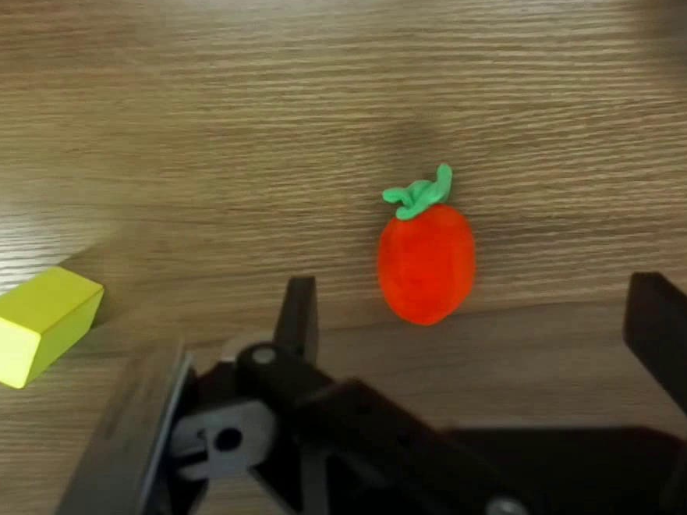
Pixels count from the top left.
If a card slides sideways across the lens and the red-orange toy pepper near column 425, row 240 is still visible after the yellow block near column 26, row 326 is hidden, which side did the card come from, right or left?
left

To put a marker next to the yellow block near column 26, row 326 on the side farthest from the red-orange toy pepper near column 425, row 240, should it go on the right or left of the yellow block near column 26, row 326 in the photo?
left

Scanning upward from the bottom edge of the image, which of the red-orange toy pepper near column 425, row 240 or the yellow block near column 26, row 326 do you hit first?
the yellow block

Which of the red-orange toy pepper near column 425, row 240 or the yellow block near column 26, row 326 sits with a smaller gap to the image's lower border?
the yellow block

